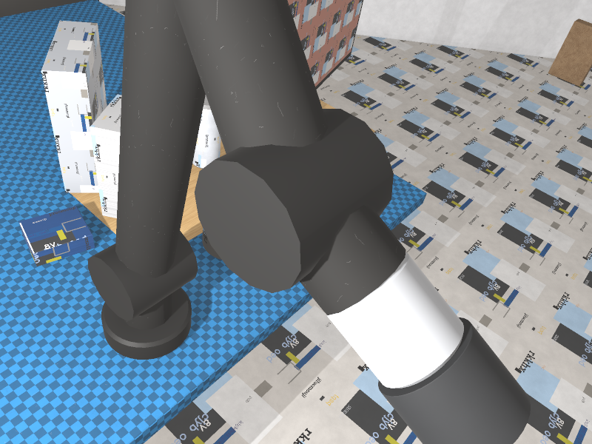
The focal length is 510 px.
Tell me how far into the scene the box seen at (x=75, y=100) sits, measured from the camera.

The box seen at (x=75, y=100) sits about 74.0 cm away.

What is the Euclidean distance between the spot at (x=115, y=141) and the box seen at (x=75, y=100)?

~9.2 cm

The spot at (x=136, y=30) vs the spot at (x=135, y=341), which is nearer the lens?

The spot at (x=136, y=30), by the look of it.

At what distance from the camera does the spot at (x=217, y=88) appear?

29.5 cm or so.

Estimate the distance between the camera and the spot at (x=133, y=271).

Close to 56.1 cm.

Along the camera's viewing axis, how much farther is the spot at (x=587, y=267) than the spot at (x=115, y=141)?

The spot at (x=587, y=267) sits 136.2 cm further back.

